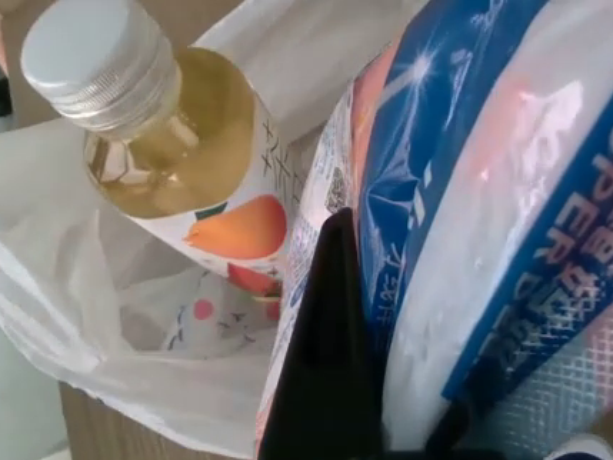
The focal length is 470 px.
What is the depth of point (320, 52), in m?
0.265
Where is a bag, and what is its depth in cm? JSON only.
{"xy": [106, 330], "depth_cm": 20.1}
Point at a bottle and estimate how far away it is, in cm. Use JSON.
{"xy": [189, 162], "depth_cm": 14.8}
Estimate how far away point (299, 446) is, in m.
0.068
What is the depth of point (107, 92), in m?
0.127
